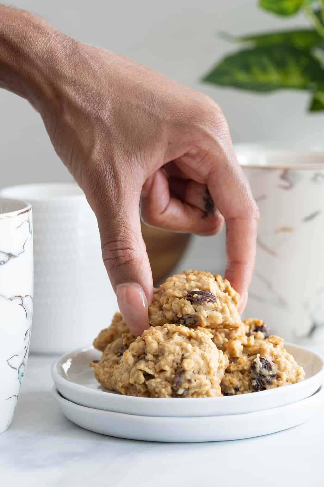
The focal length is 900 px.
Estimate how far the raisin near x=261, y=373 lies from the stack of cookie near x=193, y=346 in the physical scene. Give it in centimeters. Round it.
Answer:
~4 centimeters
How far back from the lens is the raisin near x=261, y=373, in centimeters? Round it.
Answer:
~43 centimeters
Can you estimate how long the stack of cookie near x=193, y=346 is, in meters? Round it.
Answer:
~0.10 meters
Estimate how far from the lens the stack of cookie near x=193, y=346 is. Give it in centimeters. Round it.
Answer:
~43 centimeters
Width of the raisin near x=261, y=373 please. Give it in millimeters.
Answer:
~12 millimeters
